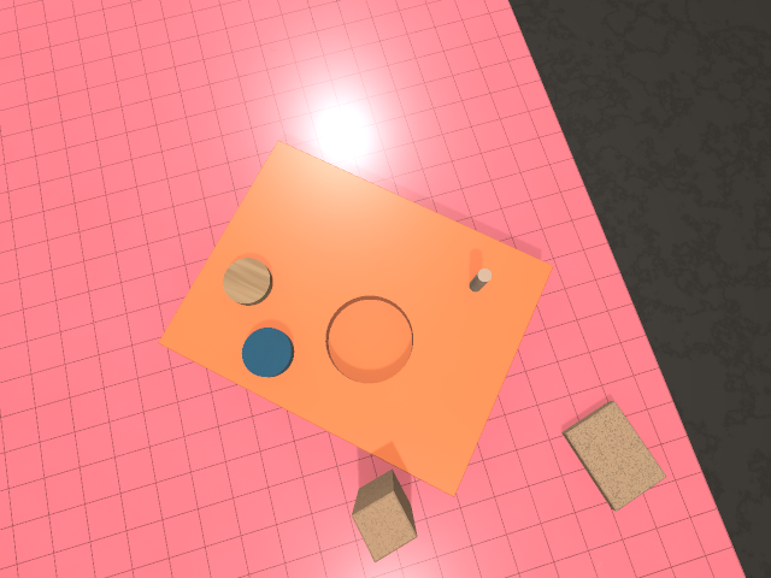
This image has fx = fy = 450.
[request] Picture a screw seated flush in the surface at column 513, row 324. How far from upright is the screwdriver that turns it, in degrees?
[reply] 0 deg
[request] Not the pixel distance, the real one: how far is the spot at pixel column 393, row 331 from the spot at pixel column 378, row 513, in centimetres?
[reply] 11cm
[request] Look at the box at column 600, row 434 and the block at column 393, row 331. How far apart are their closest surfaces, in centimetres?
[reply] 5cm
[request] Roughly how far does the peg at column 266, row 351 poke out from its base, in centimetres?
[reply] 1cm
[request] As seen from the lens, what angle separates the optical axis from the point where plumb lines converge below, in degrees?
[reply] 12 deg
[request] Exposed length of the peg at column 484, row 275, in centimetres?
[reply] 3cm
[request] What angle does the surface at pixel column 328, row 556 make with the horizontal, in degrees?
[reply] 0 deg
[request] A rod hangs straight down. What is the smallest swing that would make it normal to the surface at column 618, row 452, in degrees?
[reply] 0 deg
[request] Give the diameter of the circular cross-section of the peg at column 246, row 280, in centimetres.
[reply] 3cm
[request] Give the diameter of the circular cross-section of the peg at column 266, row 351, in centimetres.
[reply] 3cm
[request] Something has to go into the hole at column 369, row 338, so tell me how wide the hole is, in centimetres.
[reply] 5cm
